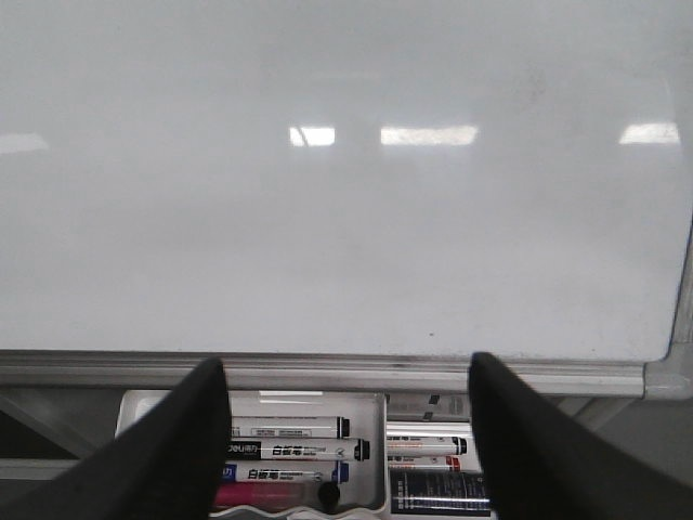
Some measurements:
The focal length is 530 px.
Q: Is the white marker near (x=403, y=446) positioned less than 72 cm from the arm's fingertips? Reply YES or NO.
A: YES
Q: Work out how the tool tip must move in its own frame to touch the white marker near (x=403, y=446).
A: 5.0 cm right, 26.0 cm down, 28.2 cm forward
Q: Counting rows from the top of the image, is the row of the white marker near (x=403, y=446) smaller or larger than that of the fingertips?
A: larger
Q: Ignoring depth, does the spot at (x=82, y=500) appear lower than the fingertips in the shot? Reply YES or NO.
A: YES
